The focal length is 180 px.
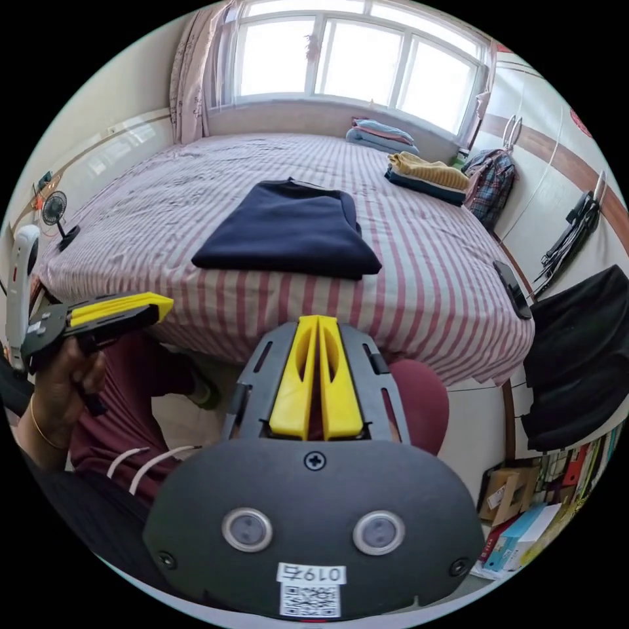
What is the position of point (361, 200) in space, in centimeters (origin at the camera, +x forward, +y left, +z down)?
(47.4, -13.5, -35.3)

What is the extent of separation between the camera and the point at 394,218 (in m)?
0.430

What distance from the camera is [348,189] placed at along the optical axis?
0.511 m

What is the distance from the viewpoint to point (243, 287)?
278mm

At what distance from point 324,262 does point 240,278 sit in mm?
134

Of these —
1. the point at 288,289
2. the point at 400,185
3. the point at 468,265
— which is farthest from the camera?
the point at 400,185

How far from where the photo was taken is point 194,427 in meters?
0.671

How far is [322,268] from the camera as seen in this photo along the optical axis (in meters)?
0.268

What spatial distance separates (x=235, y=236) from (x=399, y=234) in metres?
0.355

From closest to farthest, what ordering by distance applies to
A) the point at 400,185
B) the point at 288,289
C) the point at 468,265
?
the point at 288,289 < the point at 468,265 < the point at 400,185

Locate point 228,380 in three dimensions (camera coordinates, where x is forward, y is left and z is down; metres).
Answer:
(0.770, 0.406, 0.287)

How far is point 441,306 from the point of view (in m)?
0.289

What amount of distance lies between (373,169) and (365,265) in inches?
33.32

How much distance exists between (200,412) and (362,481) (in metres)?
0.971

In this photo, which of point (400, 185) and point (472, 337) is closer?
point (472, 337)

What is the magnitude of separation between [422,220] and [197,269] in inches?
23.09

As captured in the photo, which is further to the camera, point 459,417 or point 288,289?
point 459,417

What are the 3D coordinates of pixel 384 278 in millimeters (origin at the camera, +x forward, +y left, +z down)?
(298, -117, -69)

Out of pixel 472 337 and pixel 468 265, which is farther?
pixel 468 265

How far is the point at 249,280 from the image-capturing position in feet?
0.904

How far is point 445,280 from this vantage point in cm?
31.0

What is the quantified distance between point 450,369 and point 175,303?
2.040 feet

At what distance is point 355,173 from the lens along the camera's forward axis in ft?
2.054
